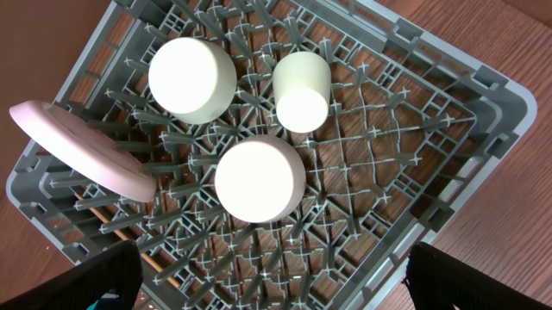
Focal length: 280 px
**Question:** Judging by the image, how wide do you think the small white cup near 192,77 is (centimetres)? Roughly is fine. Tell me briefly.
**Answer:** Around 11 centimeters across.

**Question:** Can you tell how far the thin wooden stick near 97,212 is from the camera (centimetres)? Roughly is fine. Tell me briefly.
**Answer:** The camera is 47 centimeters from the thin wooden stick near 97,212.

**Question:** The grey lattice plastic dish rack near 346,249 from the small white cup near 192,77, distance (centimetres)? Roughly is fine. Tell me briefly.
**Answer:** That's roughly 31 centimeters.

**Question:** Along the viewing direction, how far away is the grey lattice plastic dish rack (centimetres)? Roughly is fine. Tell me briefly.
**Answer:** That's 39 centimeters.

